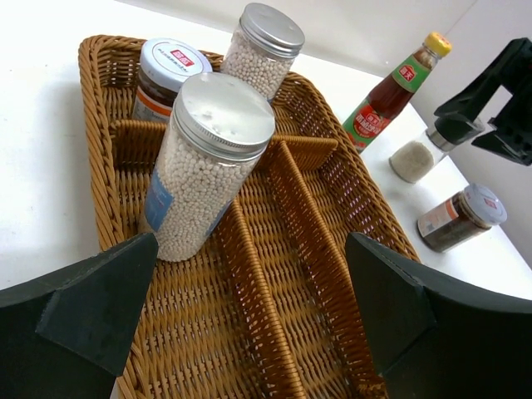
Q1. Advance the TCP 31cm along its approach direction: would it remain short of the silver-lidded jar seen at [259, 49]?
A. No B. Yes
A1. A. No

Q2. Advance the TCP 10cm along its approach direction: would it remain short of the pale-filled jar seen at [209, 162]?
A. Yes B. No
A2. B. No

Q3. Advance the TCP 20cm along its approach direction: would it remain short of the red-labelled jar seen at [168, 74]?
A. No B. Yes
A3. A. No

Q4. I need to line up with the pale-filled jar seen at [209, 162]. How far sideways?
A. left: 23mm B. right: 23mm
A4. A. left: 23mm

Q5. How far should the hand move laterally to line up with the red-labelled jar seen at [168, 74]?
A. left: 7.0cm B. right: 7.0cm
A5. A. left: 7.0cm

